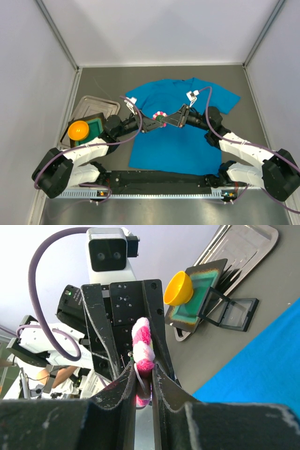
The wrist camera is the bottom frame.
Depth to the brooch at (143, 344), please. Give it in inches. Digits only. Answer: 4.8
